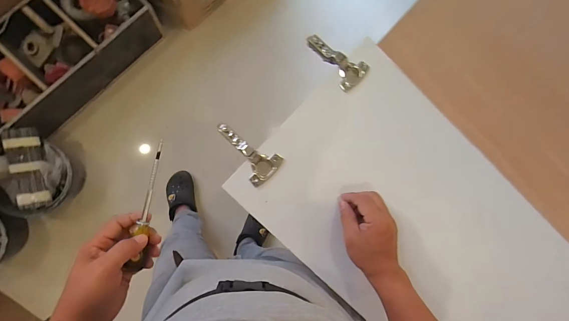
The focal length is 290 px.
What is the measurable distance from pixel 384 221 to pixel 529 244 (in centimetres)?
35.4

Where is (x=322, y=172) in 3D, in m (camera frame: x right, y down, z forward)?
(0.063, 0.019, 0.474)

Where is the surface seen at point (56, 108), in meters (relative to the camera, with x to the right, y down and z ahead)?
(-0.787, -0.181, 0.991)

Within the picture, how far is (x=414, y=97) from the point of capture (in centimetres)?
51.5

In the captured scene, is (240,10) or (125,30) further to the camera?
(240,10)

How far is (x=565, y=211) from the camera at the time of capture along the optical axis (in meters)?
0.62

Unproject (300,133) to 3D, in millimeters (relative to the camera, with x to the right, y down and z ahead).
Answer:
(26, -43, 464)

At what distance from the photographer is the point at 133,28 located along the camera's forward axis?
1032mm

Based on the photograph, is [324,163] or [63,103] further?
[63,103]

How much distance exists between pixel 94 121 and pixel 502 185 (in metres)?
1.30

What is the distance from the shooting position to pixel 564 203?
2.047 feet

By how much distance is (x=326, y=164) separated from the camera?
1.557 feet

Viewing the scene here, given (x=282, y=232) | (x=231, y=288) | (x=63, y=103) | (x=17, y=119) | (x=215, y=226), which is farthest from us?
(x=215, y=226)

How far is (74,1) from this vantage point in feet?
3.31

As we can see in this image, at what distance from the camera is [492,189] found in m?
0.53

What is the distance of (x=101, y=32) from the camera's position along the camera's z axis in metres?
1.07

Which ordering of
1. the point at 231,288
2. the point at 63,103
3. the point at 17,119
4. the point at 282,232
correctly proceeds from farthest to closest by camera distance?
the point at 63,103
the point at 17,119
the point at 282,232
the point at 231,288

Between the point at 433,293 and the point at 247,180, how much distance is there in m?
0.39

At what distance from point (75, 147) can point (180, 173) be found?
0.40 metres

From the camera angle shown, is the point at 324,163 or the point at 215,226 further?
the point at 215,226

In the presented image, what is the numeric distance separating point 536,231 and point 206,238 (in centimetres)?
106.2

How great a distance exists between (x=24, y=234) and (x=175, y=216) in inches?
22.16

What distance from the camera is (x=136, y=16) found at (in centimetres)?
102.1
